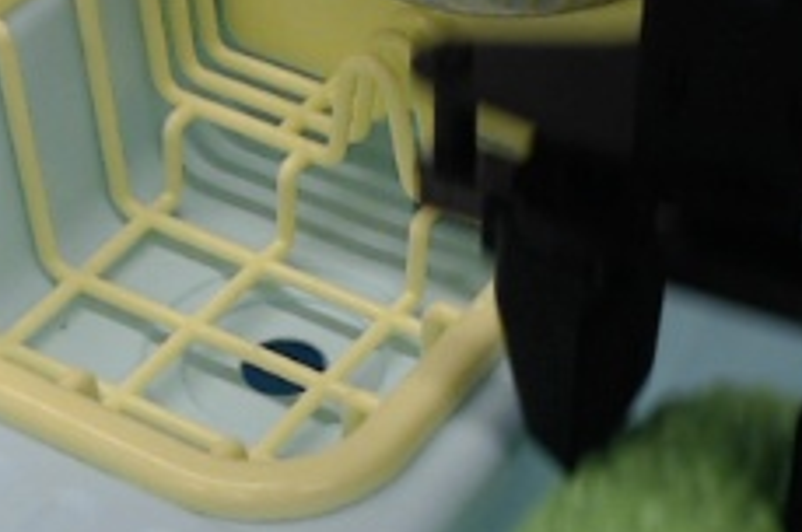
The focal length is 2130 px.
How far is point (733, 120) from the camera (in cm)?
27.2
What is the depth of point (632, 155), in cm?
28.4
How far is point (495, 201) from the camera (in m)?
0.311
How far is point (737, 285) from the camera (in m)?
0.299
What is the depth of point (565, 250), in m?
0.298
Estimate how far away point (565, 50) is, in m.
0.300
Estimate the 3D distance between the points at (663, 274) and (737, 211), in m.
0.028
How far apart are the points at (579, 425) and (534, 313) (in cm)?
2.2
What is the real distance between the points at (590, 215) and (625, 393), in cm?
4.4
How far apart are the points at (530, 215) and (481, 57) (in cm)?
2.3
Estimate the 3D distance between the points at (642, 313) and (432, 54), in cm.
5.7
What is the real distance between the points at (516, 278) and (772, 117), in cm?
5.1
